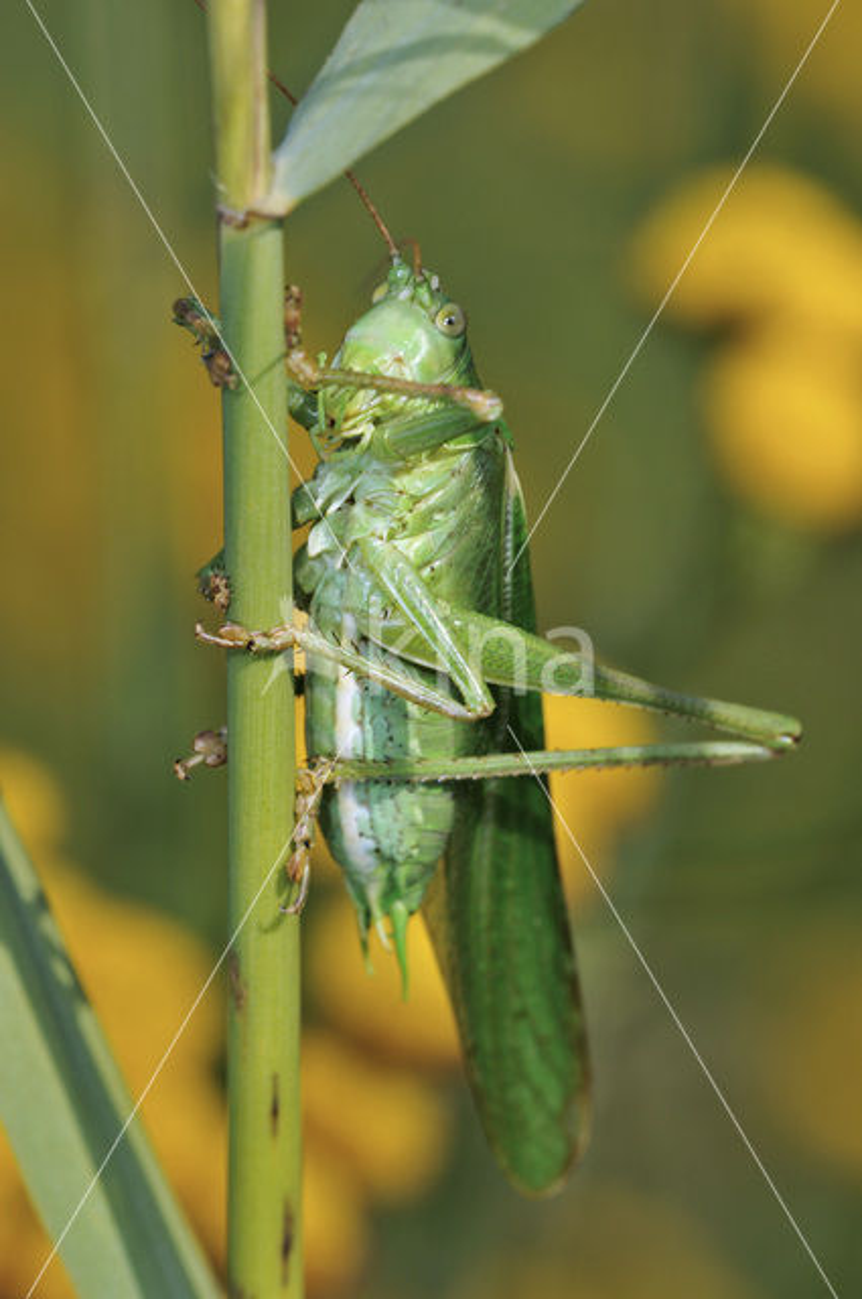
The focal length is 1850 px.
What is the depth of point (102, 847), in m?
0.13
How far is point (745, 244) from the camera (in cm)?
11.3
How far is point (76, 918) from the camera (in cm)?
11.7
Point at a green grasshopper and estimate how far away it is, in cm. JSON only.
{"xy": [447, 695], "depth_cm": 9.3}
